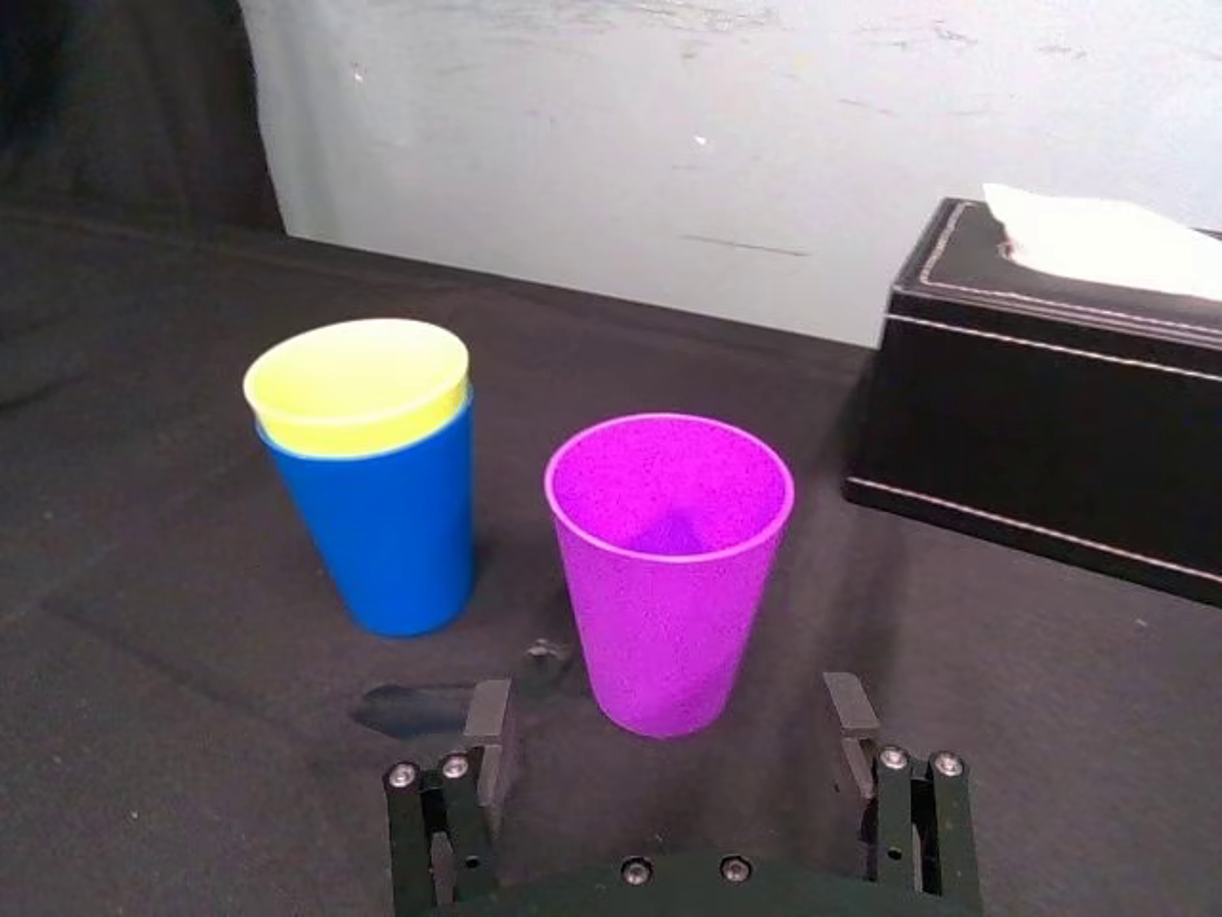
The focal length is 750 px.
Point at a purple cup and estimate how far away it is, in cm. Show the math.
Pixel: (673, 505)
Endpoints: (598, 702), (692, 417)
Size in the image = √((692 - 598)² + (702 - 417)²) = 300 px
Actual size ≈ 9.0 cm
Distance from the camera = focal length · actual size / size in the image = 750 · 9.0 / 300 = 22.5 cm
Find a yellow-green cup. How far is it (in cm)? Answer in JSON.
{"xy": [346, 390], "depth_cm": 24.6}
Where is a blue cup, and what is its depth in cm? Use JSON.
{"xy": [388, 514], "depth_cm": 21.8}
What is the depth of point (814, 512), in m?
0.314
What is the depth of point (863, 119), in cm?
60.3
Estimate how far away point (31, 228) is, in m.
0.615
